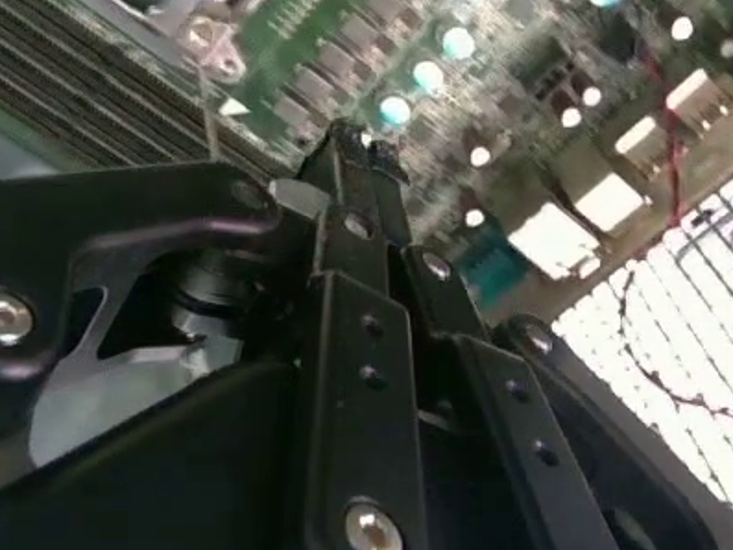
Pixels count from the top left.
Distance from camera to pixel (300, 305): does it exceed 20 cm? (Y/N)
N
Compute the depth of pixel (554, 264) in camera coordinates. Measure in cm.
22.2 cm, roughly.
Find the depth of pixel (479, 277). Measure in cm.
Roughly 25.2 cm.
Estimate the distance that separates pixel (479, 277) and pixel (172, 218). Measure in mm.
Somewhere around 169 mm.
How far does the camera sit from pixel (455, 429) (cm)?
9.4 cm from the camera.
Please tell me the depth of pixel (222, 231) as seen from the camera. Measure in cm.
Pixel (222, 231) sits about 10.2 cm away.
